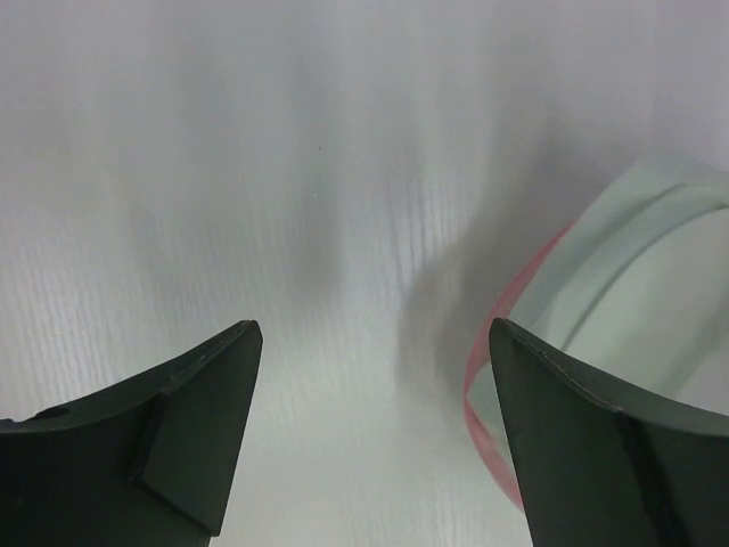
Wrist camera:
Operator: How distant is the spot at 310,353 from the spot at 549,214 in inches? Round it.
Robot: 6 inches.
Operator: Give the depth of the spot at 310,353 relative to the camera. (Unit: inches) Round it.
Robot: 9 inches.
Operator: Depth of the spot at 38,18 from the viewer in inches? Round it.
Robot: 7 inches.
Operator: Give me the difference in range between the spot at 549,214 and the spot at 1,347, the first being farther. (Unit: inches) Round it.
Robot: 2 inches.
Operator: Say the depth of the spot at 199,100. (Unit: inches) Round it.
Robot: 8 inches.
Operator: What's the range from the camera to the spot at 196,276 in inches? Round it.
Robot: 8 inches.
Operator: Distance from the spot at 1,347 to the spot at 196,276 in inches? Round it.
Robot: 3 inches.
Operator: Give me the range from the camera to the spot at 44,253. (Unit: inches) Round it.
Robot: 8 inches.
